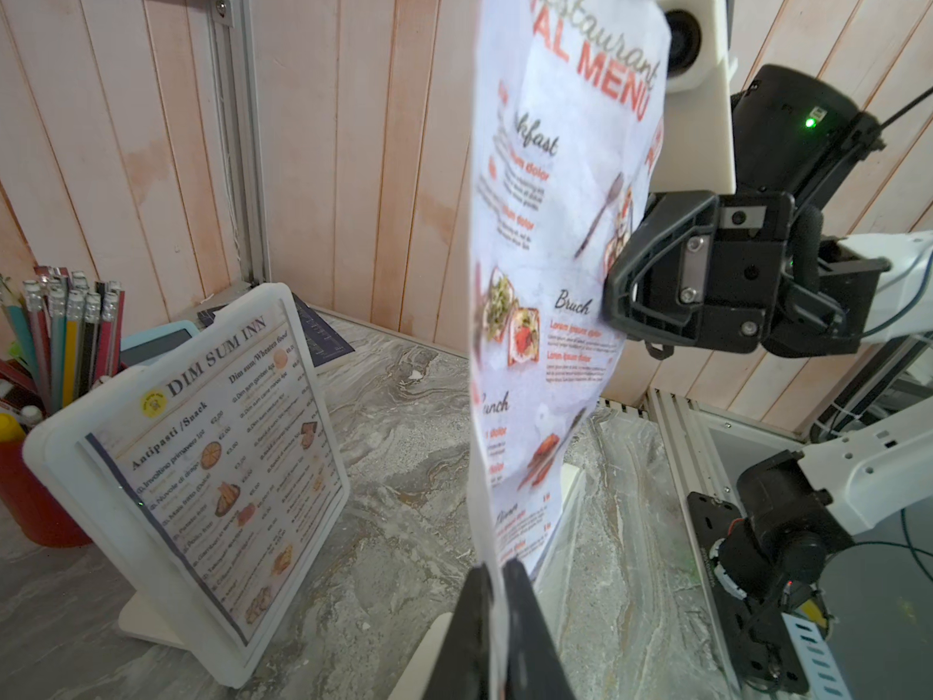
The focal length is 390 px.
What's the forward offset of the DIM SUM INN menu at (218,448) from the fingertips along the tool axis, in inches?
about 5.1 inches
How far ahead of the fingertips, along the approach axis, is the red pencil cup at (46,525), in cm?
about 14.8 centimeters
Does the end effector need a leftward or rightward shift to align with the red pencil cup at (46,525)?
left
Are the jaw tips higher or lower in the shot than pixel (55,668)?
higher
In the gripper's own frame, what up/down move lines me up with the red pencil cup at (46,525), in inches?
down: 6.0 inches
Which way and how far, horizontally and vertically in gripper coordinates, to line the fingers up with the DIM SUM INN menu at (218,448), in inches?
left: 6.7 inches; down: 2.7 inches
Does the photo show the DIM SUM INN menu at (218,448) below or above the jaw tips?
above
